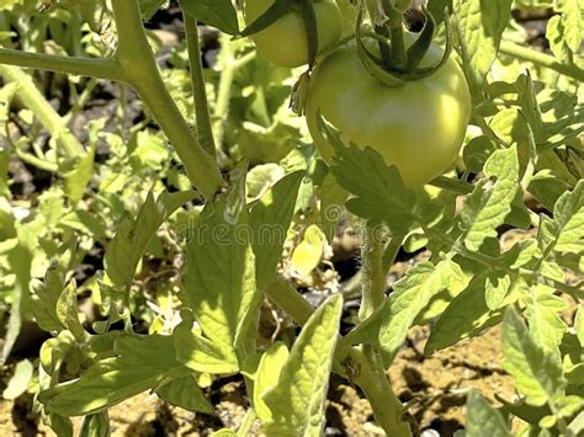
[request] would the green tomato fruit near 392,113 be more than 29 millimetres across
Reply YES or NO.
[reply] YES
[request] Now find how far the green tomato fruit near 392,113 is from the green leaf near 224,272.
[reply] It's about 96 millimetres.
[request] How far off is the green stem near 198,85 from whoever took this picture?
[reply] About 661 millimetres.
